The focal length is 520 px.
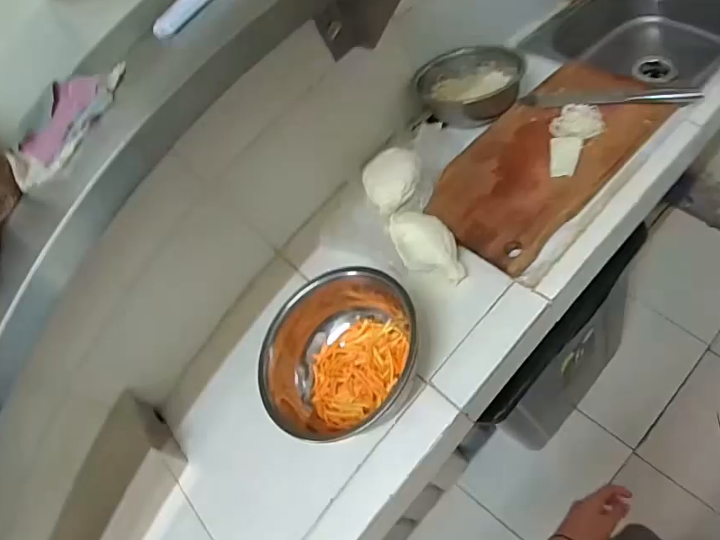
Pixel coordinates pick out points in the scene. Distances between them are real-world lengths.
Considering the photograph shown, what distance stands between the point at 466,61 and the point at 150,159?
0.647m

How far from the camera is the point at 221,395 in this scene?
70.6 cm

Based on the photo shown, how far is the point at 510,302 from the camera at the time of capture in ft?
2.130

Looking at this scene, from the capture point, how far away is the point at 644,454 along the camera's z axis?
1.183 m

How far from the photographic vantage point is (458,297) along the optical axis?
2.236 ft

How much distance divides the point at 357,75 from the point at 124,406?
2.072 ft

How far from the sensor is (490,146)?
77.9cm

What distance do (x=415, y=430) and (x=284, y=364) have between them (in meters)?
0.203

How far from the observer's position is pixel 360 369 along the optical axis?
0.689m

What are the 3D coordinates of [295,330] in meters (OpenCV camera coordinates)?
(-0.089, 0.079, 0.700)

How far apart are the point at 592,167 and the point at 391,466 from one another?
502mm

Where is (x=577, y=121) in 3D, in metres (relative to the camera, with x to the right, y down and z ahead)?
(0.309, -0.233, 0.707)

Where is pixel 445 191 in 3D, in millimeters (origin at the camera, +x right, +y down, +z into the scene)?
(123, -118, 762)

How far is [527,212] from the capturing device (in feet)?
2.240

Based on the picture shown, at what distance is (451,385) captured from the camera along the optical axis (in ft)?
2.063

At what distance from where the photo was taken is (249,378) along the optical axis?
2.226 ft
